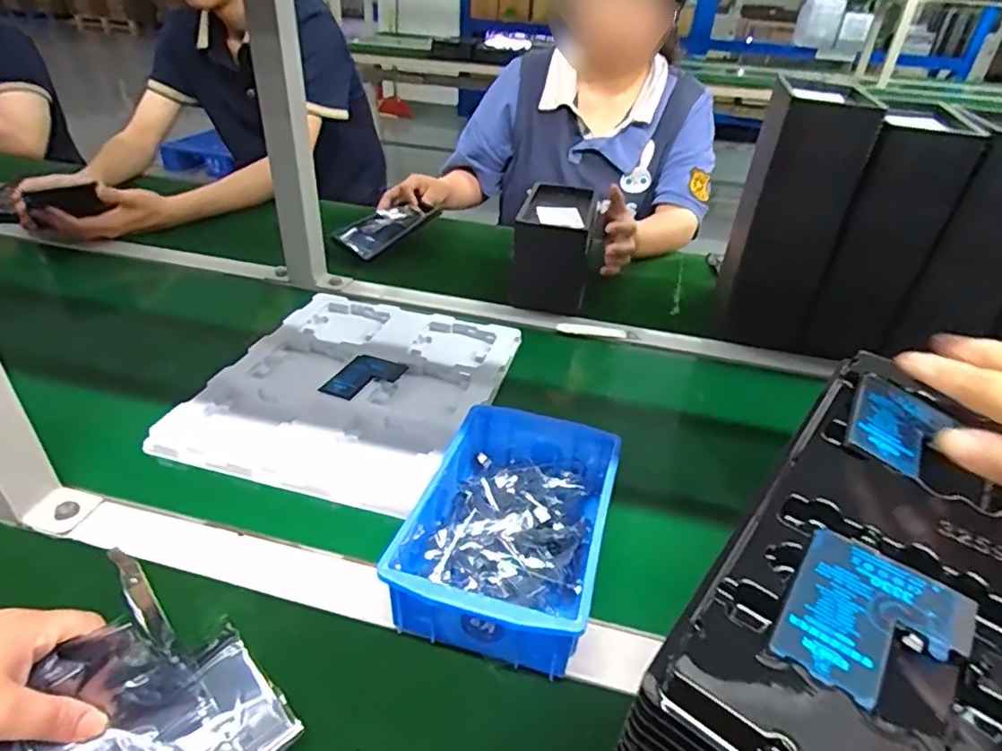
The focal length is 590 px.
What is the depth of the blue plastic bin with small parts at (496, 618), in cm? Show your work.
Edges: (537, 416), (464, 650)
Real size: about 18.5 cm
Size in pixels = sqrt((537 - 464)^2 + (650 - 416)^2) = 245 px
Depth = focal length * real size / size in pixels = 590 * 18.5 / 245 = 44.6 cm
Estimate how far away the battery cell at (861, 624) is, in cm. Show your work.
Edges: (796, 572), (968, 656)
Real size: about 7.3 cm
Size in pixels = sqrt((968 - 796)^2 + (656 - 572)^2) = 191 px
Depth = focal length * real size / size in pixels = 590 * 7.3 / 191 = 22.5 cm
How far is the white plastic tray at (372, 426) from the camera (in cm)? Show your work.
Edges: (142, 448), (520, 337)
Real size: about 42.0 cm
Size in pixels = sqrt((520 - 142)^2 + (448 - 337)^2) = 394 px
Depth = focal length * real size / size in pixels = 590 * 42.0 / 394 = 62.9 cm
